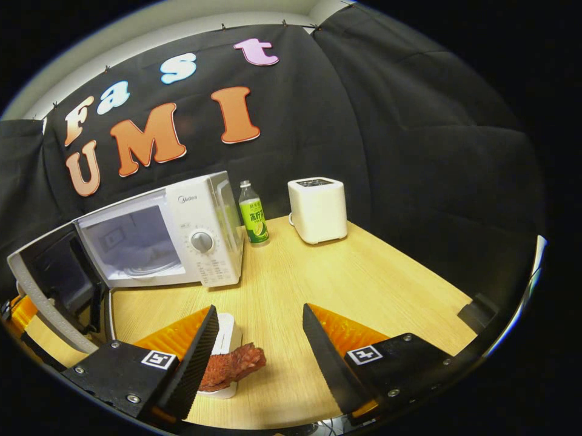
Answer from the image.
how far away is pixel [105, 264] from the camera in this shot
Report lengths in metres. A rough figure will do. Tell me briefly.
Somewhere near 0.35 metres.
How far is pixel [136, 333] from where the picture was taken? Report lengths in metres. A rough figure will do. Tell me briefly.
Maybe 0.22 metres.
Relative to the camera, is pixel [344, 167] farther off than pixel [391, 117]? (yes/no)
yes
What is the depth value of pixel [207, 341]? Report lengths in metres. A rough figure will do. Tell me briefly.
Maybe 0.09 metres.
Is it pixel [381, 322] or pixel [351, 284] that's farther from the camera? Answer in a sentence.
Pixel [351, 284] sits farther back.
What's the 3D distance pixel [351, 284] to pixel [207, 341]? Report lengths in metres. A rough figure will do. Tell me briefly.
Somewhere around 0.30 metres.
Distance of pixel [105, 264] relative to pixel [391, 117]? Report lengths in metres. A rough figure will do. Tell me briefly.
Straight line: 1.18 metres.
